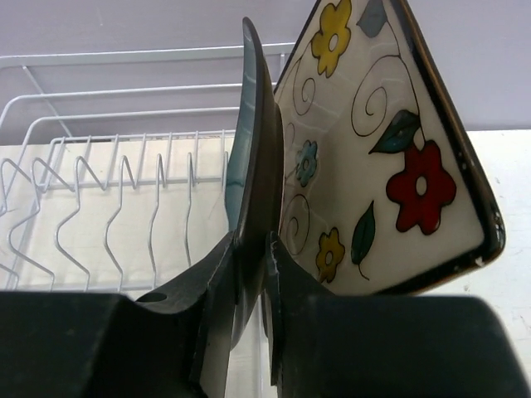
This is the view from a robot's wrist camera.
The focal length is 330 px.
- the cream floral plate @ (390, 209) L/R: Right
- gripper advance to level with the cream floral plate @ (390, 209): 1.0 cm
